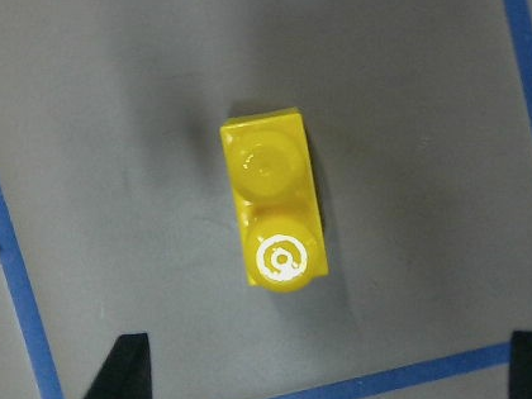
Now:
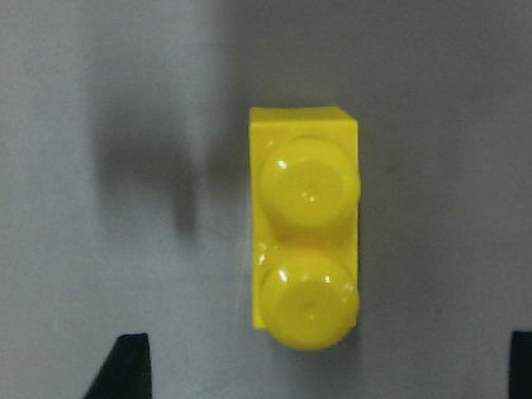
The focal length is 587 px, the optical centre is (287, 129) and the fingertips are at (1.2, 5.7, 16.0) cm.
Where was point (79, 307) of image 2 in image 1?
[118, 296]
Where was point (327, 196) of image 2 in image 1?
[278, 170]
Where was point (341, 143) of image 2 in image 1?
[287, 130]
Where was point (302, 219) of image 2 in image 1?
[263, 191]
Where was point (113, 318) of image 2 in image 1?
[146, 302]
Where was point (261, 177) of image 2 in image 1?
[230, 166]
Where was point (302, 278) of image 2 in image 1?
[272, 237]
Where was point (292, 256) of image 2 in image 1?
[265, 224]
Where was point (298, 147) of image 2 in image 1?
[253, 138]
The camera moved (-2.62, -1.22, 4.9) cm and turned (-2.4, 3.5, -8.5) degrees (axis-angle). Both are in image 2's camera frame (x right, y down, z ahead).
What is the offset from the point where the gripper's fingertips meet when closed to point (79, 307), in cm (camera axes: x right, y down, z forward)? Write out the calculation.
Match in image 1: (118, 296)
Lens distortion: small
With the camera's turn undone = (118, 296) rotated by (2.4, -3.5, 8.5) degrees = (59, 243)
Shift in y = 243 − 307 = -64 px
Pixels from centre = 243 − 129 = 114 px
Depth = (focal length × move down − pixels from centre × move ahead) ÷ shift = (587 × (-1.22) − 114 × 4.9) ÷ (-64) = (-716.14 − 558.6) ÷ (-64) = -1274.74 ÷ (-64) = 19.9 cm
Right of the camera = (x − centre x) × depth ÷ focal length = (79 − 287) × 19.9 ÷ 587 = -7.1 cm
Down from the camera = (y − centre y) × depth ÷ focal length = (307 − 129) × 19.9 ÷ 587 = 6.0 cm
From the fingertips = (right, down, depth) − fingertips = (-7.1, 6.0, 19.9) − (1.2, 5.7, 16.0) = (-8.3, 0.3, 3.9) cm
Would closing now pinch that exact spot? no
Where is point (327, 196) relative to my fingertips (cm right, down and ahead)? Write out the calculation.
Match in image 1: (278, 170)
Lens distortion: small
With the camera's turn undone = (278, 170) rotated by (2.4, -3.5, 8.5) degrees = (238, 141)
Shift in x = 238 − 327 = -89 px
Pixels from centre = 238 − 287 = -49 px
Depth = (focal length × move right − pixels from centre × move ahead) ÷ shift = (587 × (-2.62) − (-49) × 4.9) ÷ (-89) = (-1537.94 − (-240.1)) ÷ (-89) = -1297.84 ÷ (-89) = 14.6 cm
Right of the camera = (x − centre x) × depth ÷ focal length = (327 − 287) × 14.6 ÷ 587 = 1.0 cm
Down from the camera = (y − centre y) × depth ÷ focal length = (196 − 129) × 14.6 ÷ 587 = 1.7 cm
From the fingertips = (right, down, depth) − fingertips = (1.0, 1.7, 14.6) − (1.2, 5.7, 16.0) = (-0.2, -4.0, -1.4) cm
Would closing now pinch that exact spot? no
